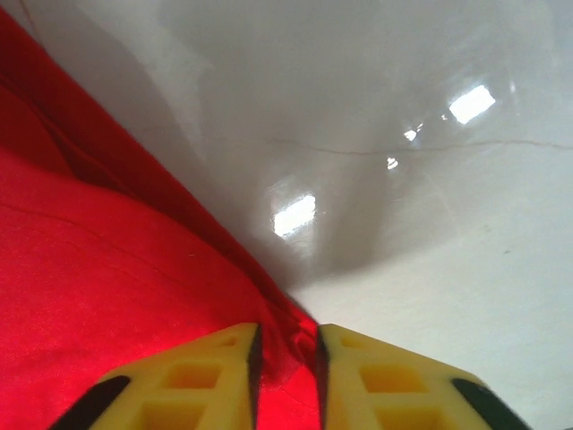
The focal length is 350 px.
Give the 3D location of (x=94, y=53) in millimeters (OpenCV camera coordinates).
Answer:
(-39, -33, 71)

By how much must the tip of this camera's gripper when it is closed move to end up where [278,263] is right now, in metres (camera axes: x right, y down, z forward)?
(-0.003, -0.020, 0.007)

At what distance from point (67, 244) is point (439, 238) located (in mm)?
96

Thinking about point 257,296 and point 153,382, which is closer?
point 153,382

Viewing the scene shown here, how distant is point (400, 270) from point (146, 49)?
0.084 meters

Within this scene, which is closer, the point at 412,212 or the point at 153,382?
the point at 153,382

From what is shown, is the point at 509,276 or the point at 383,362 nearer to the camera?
the point at 383,362

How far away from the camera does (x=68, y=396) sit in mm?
115

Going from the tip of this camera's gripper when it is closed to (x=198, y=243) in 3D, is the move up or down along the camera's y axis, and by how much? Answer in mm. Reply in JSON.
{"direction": "up", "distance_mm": 26}

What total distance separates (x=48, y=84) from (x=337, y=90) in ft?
0.197

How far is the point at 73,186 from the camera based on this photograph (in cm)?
8.0

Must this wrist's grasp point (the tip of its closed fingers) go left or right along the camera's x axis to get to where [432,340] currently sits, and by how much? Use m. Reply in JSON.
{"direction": "right", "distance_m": 0.049}

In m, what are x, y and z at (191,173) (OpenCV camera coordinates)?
(-0.023, -0.010, 0.085)

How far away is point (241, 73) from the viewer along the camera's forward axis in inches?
2.85

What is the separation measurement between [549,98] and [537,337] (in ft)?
0.270

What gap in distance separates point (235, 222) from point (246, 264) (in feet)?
0.040

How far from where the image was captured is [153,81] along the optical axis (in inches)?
2.91

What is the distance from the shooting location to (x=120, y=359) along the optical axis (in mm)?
107

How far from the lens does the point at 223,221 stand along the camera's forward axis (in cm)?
9.3

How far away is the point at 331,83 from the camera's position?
0.240 feet

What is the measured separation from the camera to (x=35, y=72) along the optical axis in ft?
0.234

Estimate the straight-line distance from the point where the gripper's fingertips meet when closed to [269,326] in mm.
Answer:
9

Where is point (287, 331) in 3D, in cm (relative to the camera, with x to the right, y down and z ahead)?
(0.1, 3.4, 10.2)

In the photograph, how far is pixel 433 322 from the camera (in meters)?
0.113

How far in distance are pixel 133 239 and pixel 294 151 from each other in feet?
0.150
